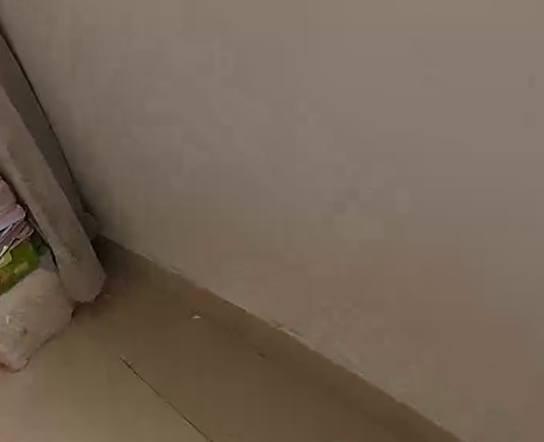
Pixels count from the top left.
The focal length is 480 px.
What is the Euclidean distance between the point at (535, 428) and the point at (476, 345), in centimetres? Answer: Approx. 10.4 centimetres.
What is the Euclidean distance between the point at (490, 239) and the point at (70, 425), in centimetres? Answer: Approx. 71.8 centimetres.
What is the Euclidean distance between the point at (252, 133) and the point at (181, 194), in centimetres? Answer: Approx. 21.9 centimetres.
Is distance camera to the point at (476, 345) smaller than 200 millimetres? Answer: No.
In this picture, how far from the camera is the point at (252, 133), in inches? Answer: Approx. 19.8 inches.
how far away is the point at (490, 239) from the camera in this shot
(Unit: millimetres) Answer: Approx. 352 millimetres.
